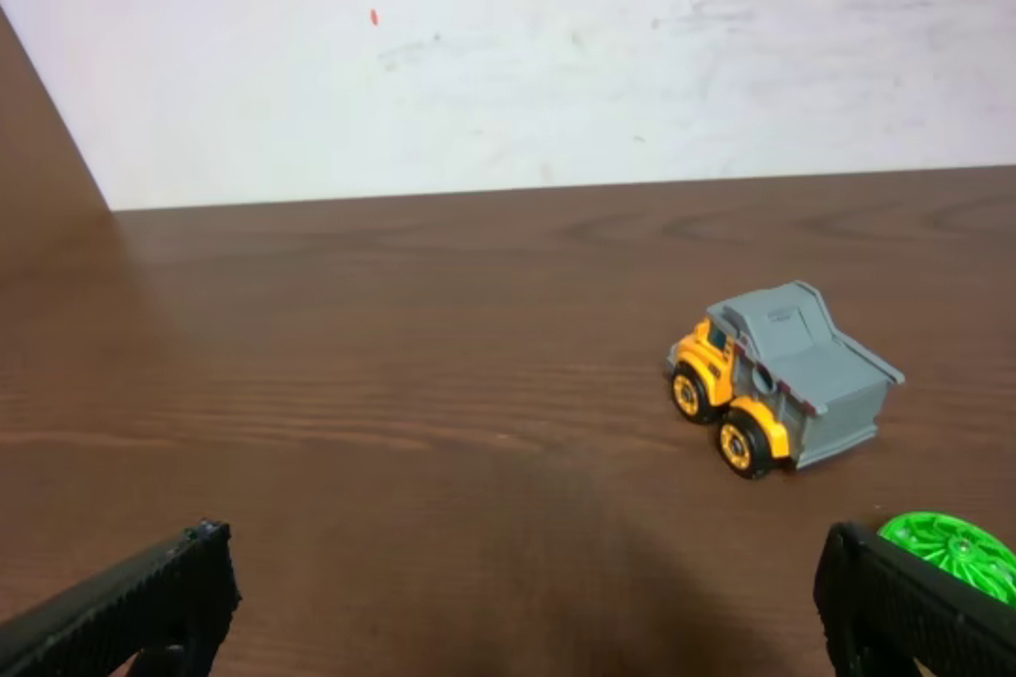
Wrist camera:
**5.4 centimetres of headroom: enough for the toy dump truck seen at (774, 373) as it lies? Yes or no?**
No

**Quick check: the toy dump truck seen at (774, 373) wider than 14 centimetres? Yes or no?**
No

